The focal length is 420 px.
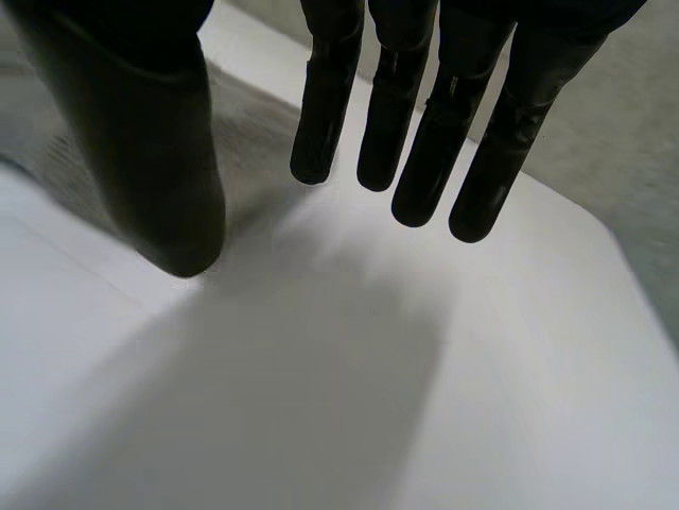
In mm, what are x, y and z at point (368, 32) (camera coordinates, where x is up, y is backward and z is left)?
(305, -580, -46)

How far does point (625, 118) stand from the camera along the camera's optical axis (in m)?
0.517

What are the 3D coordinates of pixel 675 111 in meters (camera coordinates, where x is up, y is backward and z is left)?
(0.168, -0.496, -0.407)

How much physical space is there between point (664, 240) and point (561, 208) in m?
0.176

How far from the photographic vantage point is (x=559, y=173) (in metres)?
0.568

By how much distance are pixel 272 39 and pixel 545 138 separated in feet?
1.289

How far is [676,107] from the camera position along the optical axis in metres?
0.494

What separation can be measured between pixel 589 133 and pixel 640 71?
0.271 ft

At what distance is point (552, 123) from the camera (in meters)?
0.548

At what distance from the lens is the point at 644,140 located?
20.42 inches

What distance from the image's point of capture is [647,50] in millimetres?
483

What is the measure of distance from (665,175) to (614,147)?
7.1 centimetres

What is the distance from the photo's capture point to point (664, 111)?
50.0 centimetres

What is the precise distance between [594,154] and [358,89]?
0.322 meters

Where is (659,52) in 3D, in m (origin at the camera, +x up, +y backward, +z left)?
(0.230, -0.480, -0.375)

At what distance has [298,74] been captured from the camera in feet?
1.640

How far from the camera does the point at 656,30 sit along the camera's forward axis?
18.63 inches
